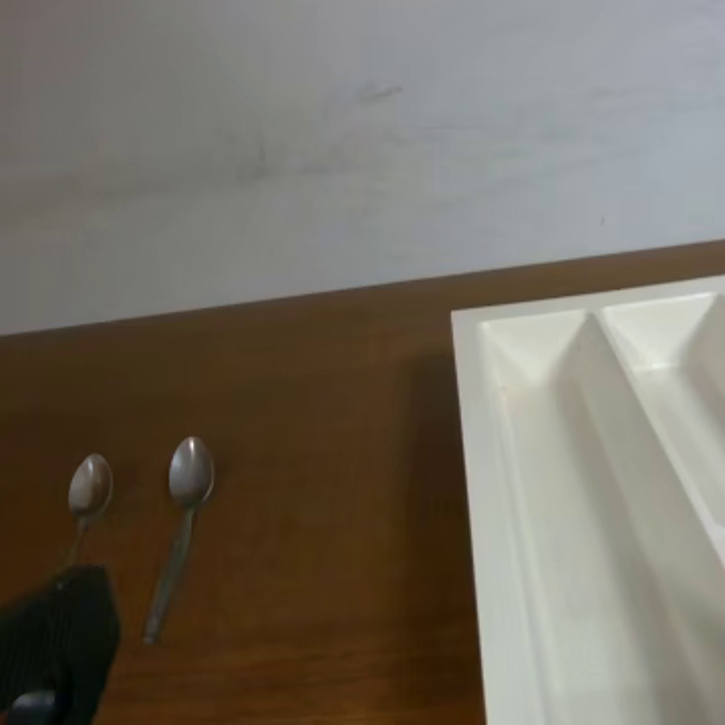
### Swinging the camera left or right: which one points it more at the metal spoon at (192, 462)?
Left

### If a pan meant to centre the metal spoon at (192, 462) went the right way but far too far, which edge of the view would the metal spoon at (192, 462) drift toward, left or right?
Right

